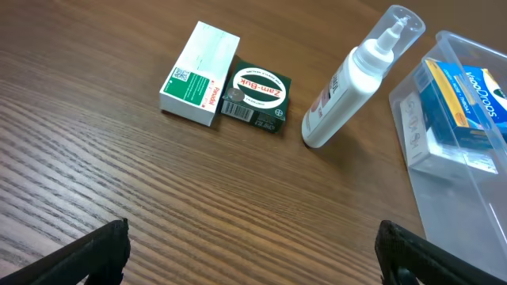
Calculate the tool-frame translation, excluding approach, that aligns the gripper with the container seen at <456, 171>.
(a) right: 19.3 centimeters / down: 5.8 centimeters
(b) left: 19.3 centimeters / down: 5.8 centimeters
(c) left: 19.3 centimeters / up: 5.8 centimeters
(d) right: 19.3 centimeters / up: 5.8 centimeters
a
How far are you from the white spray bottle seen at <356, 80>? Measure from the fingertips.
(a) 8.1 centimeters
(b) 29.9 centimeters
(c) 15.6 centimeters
c
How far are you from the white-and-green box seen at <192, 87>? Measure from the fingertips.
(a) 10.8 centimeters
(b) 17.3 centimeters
b
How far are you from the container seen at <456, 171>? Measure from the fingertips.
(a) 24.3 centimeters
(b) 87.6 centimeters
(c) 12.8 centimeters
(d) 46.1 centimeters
a
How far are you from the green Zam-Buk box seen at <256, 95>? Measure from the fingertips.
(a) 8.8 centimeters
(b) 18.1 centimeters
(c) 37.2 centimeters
b
